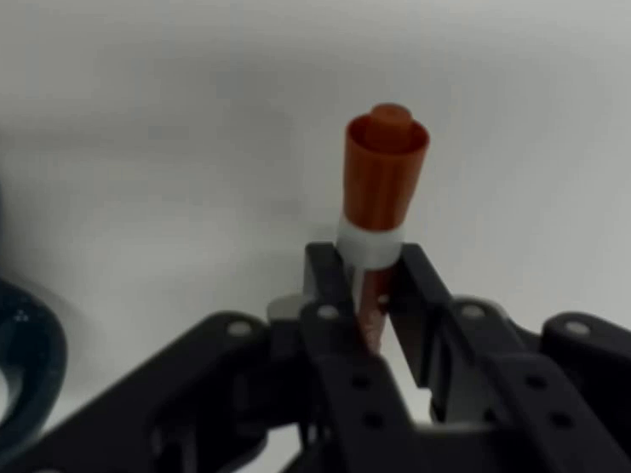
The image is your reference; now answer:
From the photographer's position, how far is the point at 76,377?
7.89 inches

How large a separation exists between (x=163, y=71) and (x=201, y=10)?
0.019m

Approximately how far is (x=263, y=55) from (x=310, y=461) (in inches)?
4.50

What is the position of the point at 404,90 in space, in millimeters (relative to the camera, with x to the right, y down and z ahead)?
(24, -41, 178)

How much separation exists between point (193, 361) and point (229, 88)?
0.089 meters

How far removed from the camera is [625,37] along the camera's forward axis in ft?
0.591

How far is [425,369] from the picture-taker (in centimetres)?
14.1

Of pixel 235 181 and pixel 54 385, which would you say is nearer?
pixel 54 385

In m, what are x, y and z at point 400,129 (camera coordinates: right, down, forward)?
(0.018, -0.023, 0.135)

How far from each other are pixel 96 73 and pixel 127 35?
0.014 m

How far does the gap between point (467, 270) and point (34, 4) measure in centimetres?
14.8

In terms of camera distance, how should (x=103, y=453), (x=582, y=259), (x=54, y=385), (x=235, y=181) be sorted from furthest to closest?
(x=582, y=259) > (x=235, y=181) > (x=54, y=385) > (x=103, y=453)

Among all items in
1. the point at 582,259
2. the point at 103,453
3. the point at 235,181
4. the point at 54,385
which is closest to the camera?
the point at 103,453

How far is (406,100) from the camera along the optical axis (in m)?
0.179

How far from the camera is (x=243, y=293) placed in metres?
0.196

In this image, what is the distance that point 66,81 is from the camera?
0.165m

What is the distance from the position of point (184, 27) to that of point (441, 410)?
0.115 m

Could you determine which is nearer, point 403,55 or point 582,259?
point 403,55

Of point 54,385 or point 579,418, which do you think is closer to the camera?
point 579,418

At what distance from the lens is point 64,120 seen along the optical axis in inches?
6.65

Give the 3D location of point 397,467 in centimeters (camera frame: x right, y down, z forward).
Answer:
(1.0, 2.9, 8.0)

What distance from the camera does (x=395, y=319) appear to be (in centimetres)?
16.0

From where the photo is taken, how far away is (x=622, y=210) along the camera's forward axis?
0.200 metres
